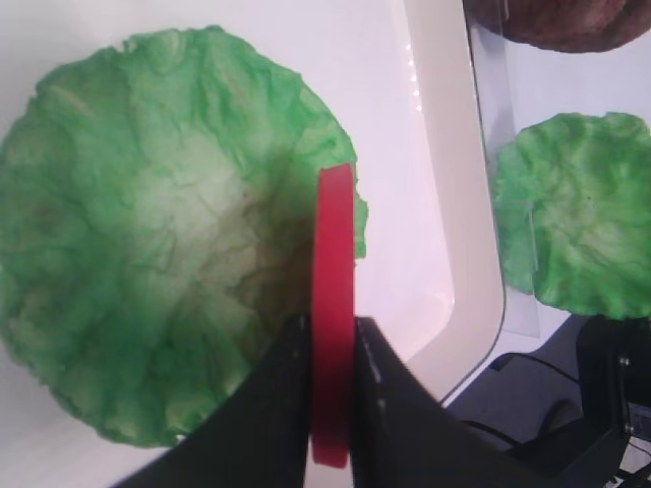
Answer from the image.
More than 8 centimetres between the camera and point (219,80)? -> yes
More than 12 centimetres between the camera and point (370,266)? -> yes
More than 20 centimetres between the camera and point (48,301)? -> no
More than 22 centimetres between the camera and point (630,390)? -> yes
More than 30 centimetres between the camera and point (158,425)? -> no
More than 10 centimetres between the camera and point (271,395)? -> no
